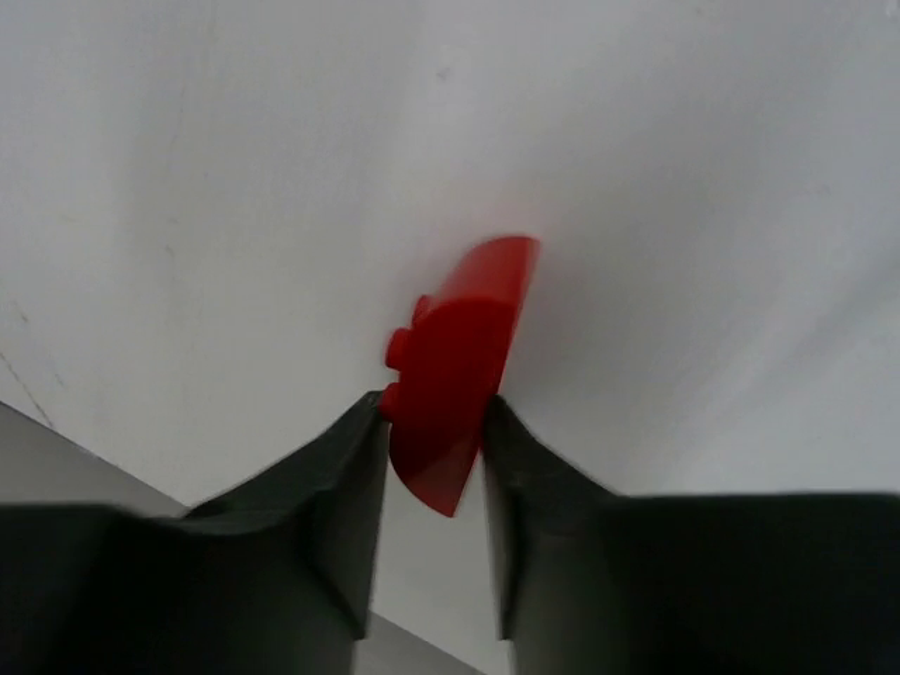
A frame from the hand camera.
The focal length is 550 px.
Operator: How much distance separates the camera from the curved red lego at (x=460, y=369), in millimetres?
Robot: 113 millimetres.
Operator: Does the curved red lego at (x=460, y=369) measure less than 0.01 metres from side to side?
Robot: No.
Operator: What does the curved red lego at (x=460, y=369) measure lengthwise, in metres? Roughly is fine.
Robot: 0.06 metres.
